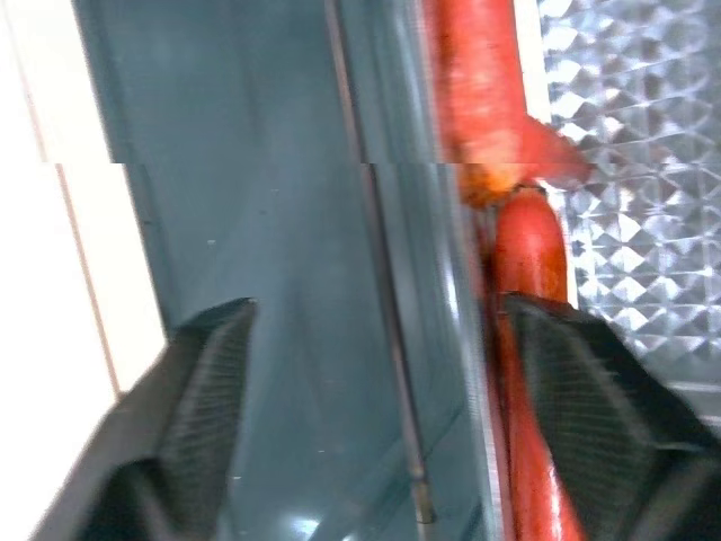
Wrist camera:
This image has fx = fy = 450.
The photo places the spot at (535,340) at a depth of 3 inches.
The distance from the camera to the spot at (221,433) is 3 inches.
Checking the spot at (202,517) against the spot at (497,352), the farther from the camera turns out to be the spot at (497,352).
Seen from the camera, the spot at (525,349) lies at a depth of 3 inches.
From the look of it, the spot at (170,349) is 3 inches from the camera.
